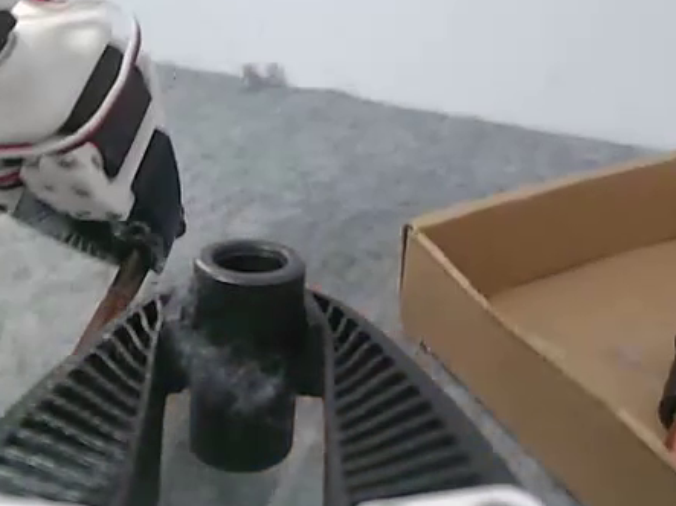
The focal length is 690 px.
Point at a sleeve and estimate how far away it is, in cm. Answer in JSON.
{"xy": [244, 351], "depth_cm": 10.7}
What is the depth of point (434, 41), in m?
0.45
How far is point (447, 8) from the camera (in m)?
0.43
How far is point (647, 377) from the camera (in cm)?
22.6
